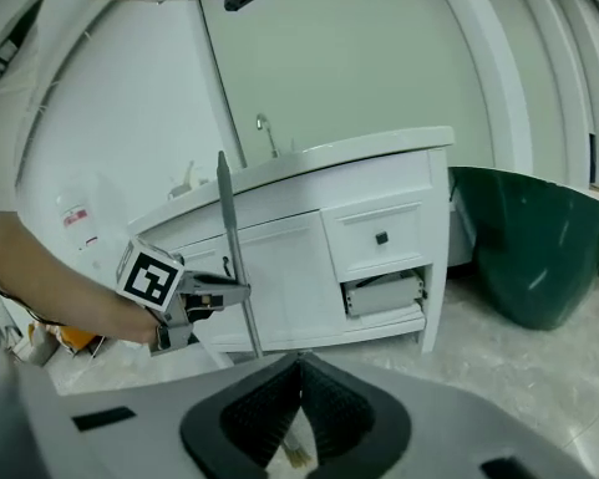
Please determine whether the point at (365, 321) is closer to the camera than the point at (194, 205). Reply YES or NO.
NO
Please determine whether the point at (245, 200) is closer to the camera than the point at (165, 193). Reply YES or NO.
YES
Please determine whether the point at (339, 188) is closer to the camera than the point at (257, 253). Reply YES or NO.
YES
